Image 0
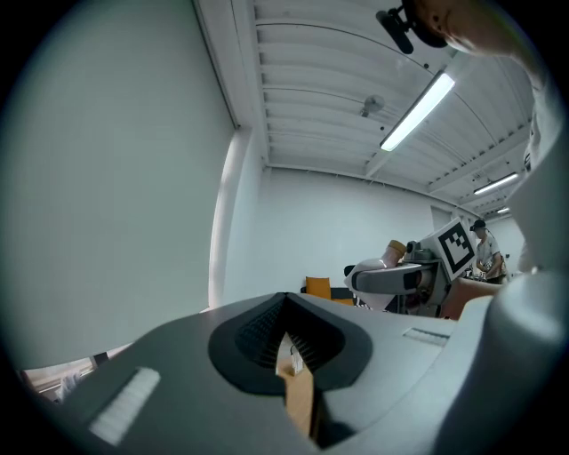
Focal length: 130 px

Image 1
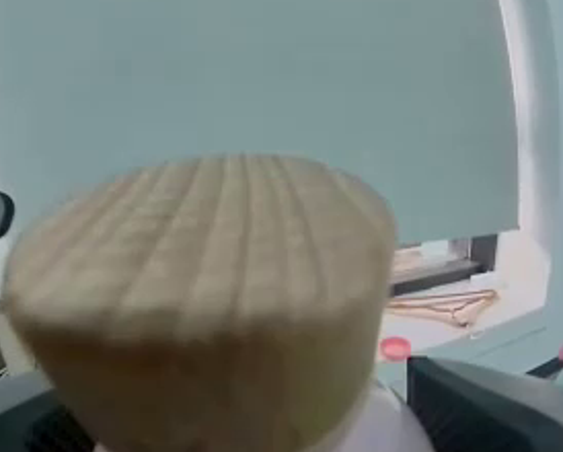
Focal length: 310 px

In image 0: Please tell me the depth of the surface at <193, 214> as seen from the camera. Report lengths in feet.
2.9 ft
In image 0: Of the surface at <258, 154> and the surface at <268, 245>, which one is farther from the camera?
the surface at <268, 245>
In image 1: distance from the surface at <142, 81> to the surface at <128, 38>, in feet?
0.4 ft
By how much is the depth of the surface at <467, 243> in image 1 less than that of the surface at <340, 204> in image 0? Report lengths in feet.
3.8 ft
